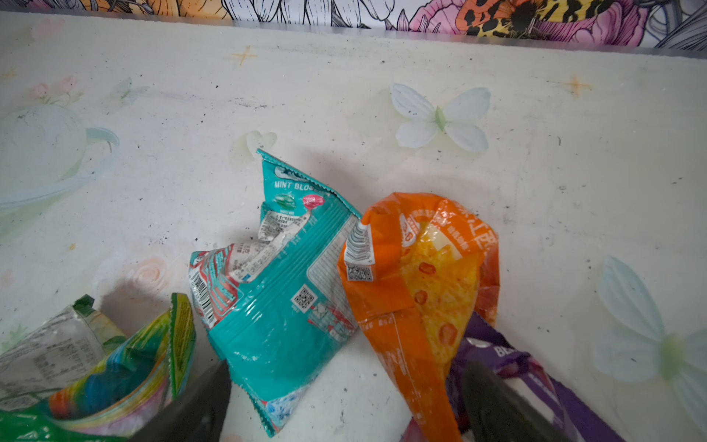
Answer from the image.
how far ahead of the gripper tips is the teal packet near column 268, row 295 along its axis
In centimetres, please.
about 5.1 cm

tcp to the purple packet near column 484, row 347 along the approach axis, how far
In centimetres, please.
about 3.1 cm

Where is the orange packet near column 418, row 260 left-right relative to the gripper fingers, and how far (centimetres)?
right 4.4 cm

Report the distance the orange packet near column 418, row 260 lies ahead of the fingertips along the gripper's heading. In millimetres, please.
about 62 mm

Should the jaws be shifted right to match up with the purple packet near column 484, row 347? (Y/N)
Y

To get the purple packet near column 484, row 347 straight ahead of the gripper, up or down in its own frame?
down

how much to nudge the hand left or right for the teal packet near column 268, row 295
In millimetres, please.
left 43 mm

